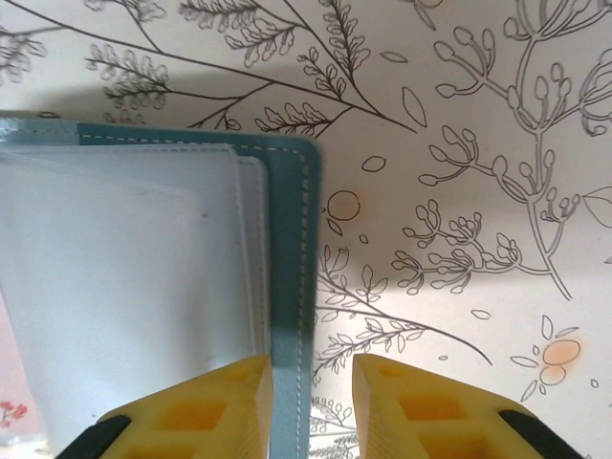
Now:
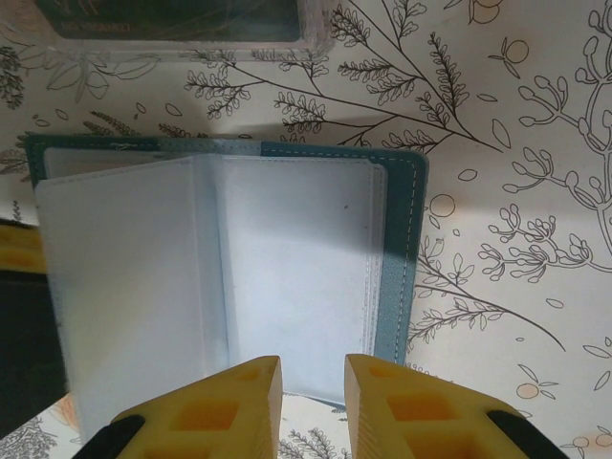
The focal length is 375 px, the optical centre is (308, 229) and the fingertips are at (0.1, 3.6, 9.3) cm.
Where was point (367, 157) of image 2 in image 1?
[236, 145]
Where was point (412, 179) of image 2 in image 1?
[302, 176]
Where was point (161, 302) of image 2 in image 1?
out of view
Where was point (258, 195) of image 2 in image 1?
[75, 206]
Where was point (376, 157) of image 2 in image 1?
[249, 146]
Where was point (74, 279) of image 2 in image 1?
out of view
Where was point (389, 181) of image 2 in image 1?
[270, 180]
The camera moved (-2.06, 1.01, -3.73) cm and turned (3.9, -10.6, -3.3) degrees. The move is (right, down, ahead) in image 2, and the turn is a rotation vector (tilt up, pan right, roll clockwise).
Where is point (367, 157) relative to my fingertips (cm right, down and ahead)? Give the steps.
In image 1: (236, 145)
Lens distortion: small
Corrected for the turn = (236, 145) rotated by (-3.9, 10.6, 3.3) degrees = (311, 171)
Shift in x = 311 − 367 = -56 px
Pixels from centre = 311 − 308 = 3 px
Depth = (focal length × move right − pixels from centre × move ahead) / shift = (375 × (-2.06) − 3 × (-3.73)) / (-56) = (-772.5 − (-11.19)) / (-56) = -761.31 / (-56) = 13.6 cm
Right of the camera = (x − centre x) × depth / focal length = (367 − 308) × 13.6 / 375 = 2.1 cm
Down from the camera = (y − centre y) × depth / focal length = (157 − 229) × 13.6 / 375 = -2.6 cm
From the fingertips = (right, down, depth) − fingertips = (2.1, -2.6, 13.6) − (0.1, 3.6, 9.3) = (2.0, -6.2, 4.3) cm
Between the fingers? no
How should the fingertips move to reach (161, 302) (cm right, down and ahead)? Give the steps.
In image 1: out of view, so can't triangulate
Depth by eye ≈ 11.8 cm
Right of the camera = (x − centre x) × depth / focal length = (161 − 308) × 11.8 / 375 = -4.6 cm
Down from the camera = (y − centre y) × depth / focal length = (302 − 229) × 11.8 / 375 = 2.3 cm
From the fingertips = (right, down, depth) − fingertips = (-4.6, 2.3, 11.8) − (0.1, 3.6, 9.3) = (-4.7, -1.3, 2.5) cm
Between the fingers? no
